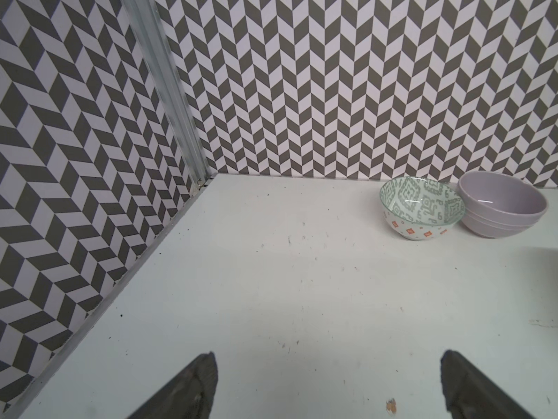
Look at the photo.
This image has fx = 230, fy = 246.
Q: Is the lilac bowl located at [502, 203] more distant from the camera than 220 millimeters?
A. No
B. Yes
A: B. Yes
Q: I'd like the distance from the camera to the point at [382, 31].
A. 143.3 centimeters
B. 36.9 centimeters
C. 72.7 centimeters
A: B. 36.9 centimeters
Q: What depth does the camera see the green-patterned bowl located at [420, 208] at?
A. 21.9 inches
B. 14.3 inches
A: B. 14.3 inches
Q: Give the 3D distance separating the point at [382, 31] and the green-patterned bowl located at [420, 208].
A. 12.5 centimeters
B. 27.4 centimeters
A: B. 27.4 centimeters
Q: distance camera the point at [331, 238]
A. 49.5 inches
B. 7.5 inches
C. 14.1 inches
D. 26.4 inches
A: C. 14.1 inches
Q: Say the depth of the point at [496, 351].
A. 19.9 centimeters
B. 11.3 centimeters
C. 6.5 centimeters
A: A. 19.9 centimeters
